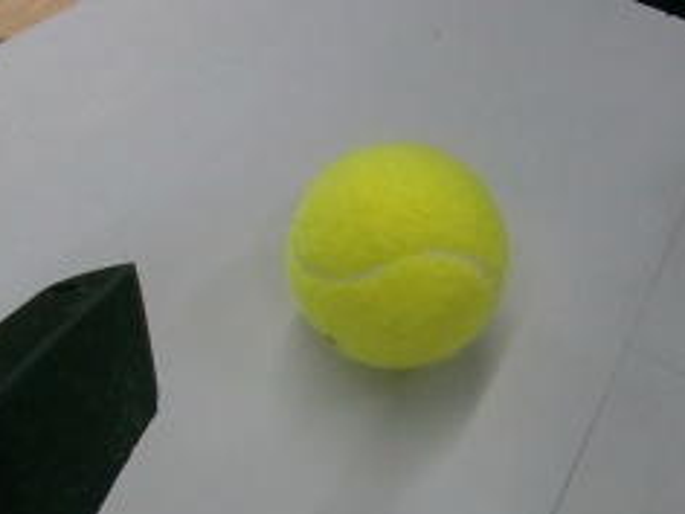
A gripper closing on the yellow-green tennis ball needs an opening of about 6 cm.
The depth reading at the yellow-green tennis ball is 16 cm.
